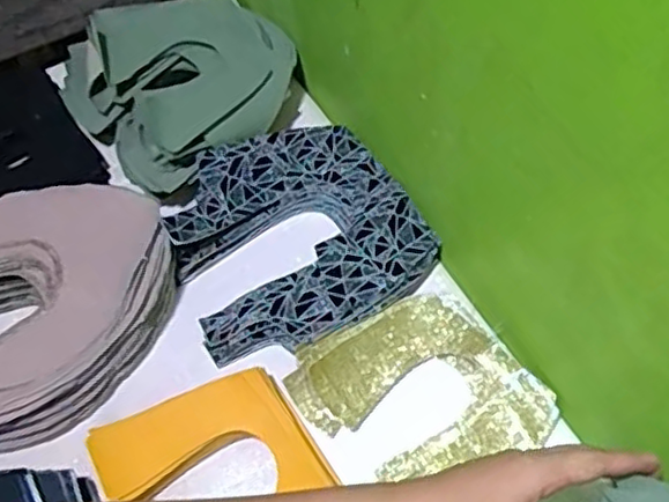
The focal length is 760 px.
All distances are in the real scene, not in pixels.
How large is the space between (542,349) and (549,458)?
5.48 inches

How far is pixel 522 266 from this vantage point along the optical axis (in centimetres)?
49.5

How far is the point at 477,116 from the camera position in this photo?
0.45 metres

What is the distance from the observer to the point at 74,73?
0.68 metres

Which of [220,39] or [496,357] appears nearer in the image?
[496,357]

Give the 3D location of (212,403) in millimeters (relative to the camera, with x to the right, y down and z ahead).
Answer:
(-85, 106, 529)

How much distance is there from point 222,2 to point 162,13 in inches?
2.24

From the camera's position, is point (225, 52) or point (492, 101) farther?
point (225, 52)

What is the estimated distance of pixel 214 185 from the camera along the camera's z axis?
615mm

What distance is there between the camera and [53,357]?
52.5 centimetres

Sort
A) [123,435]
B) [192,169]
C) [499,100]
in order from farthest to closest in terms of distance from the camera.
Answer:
[192,169] → [123,435] → [499,100]

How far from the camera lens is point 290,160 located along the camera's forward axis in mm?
632

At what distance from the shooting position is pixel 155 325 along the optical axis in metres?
0.57

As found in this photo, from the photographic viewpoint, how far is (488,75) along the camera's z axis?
420mm

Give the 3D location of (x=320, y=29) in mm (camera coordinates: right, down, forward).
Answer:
(-11, -184, 626)

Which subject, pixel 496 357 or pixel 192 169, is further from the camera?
pixel 192 169

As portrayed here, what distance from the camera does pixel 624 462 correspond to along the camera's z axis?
392 millimetres

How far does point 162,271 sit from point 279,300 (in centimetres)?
8.9

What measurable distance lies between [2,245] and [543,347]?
40.8cm

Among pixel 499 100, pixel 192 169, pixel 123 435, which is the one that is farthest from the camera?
pixel 192 169

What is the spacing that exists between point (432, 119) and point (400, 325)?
0.15 metres

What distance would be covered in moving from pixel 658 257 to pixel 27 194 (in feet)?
1.53

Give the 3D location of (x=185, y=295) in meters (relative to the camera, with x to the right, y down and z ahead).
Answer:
(-0.119, 0.035, 0.607)
